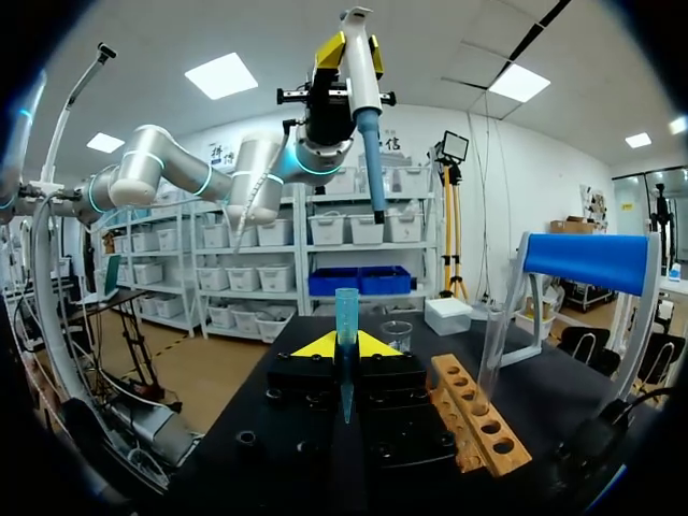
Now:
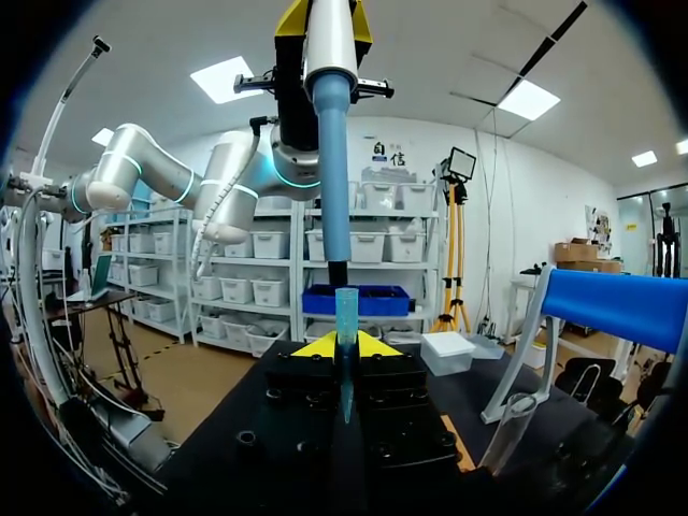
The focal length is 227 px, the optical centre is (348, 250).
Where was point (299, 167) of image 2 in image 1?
[322, 158]
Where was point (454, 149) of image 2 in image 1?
[447, 133]
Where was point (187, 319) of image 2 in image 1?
[196, 312]
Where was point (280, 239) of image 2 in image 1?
[283, 226]
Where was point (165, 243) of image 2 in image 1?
[169, 239]
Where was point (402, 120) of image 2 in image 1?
[395, 106]
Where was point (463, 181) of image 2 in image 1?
[457, 162]
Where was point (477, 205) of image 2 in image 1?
[472, 185]
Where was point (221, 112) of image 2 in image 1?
[217, 107]
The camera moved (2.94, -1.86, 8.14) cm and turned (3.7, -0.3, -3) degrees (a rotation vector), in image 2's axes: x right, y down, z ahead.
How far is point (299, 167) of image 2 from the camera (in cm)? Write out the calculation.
Match in image 1: (322, 158)
Lens distortion: small
Without the rotation = (322, 158) rotated by (-3.7, 0.3, 3) degrees = (328, 174)
Shift in x = 328 - 299 = 29 px
Pixels from centre = 328 - 348 = -20 px
Depth = (focal length * move right - pixels from centre * move ahead) / shift = (227 * 2.94 - (-20) * 8.14) / 29 = (667.38 - (-162.8)) / 29 = 830.18 / 29 = 28.6 cm
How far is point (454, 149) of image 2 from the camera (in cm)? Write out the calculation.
Match in image 1: (447, 133)
Lens distortion: too large to triangulate
Depth by eye: about 141.4 cm
